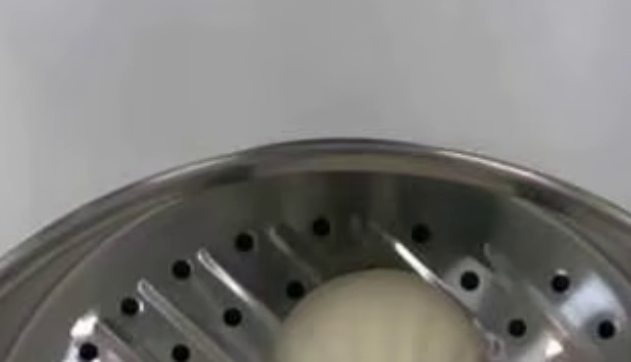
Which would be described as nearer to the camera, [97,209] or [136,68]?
[97,209]

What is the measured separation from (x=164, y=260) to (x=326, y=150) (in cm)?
9.7

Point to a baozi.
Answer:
[380, 344]

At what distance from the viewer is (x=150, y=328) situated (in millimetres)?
243

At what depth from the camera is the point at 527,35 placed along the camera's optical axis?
1.252 feet

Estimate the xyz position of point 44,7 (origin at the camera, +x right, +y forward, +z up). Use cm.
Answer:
(-15.0, 38.8, 9.5)

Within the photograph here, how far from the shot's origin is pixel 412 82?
38.4 cm

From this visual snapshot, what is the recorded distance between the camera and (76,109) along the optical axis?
39.0 cm

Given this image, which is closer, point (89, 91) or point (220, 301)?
point (220, 301)

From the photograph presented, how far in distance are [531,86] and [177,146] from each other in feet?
0.668

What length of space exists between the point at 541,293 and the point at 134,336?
0.149 meters

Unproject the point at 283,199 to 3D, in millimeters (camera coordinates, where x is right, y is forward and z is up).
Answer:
(-11, 239, -7)

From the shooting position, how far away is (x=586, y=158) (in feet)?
1.246

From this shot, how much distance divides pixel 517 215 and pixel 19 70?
29.1cm

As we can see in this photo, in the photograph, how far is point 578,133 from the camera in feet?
1.246

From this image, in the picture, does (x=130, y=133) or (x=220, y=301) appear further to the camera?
(x=130, y=133)

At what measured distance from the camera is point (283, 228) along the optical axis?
0.240 m

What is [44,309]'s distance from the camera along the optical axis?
0.241 meters
